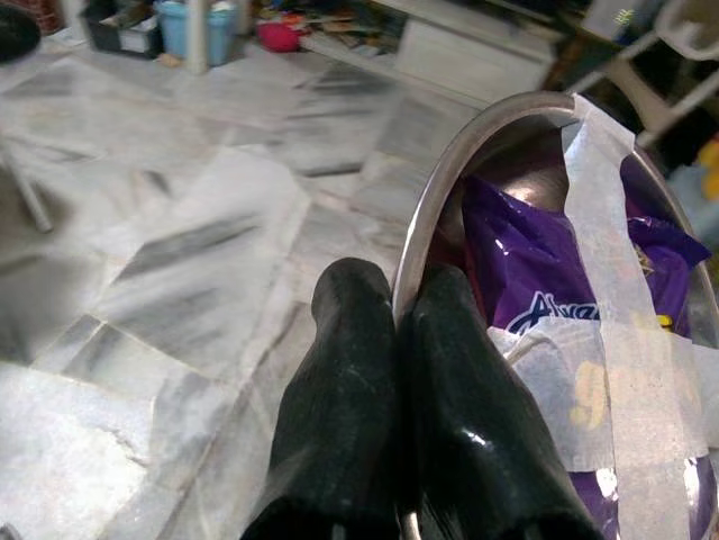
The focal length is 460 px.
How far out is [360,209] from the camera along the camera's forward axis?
4.165 feet

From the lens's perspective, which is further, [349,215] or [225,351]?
[349,215]

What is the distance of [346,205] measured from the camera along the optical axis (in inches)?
49.98

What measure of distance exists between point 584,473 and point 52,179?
1.28 metres

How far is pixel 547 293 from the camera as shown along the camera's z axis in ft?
0.37

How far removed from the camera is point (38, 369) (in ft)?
2.66

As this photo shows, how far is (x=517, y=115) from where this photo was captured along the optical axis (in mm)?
124

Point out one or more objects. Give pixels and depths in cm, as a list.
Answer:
- purple packet (539, 282): 11.4 cm

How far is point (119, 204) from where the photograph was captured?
1085 millimetres

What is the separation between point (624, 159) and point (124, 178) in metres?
1.22

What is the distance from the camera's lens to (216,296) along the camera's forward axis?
3.217ft

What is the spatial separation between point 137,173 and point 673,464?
4.160 ft

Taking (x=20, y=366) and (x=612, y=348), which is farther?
(x=20, y=366)

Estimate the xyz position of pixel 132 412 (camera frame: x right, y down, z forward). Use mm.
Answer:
(-397, 253, 798)

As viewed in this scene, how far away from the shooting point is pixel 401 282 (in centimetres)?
8.7

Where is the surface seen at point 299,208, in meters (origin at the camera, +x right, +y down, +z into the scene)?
(-0.157, -0.157, 1.217)

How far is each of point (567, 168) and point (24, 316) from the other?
3.327 feet

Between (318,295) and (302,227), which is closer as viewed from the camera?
(318,295)
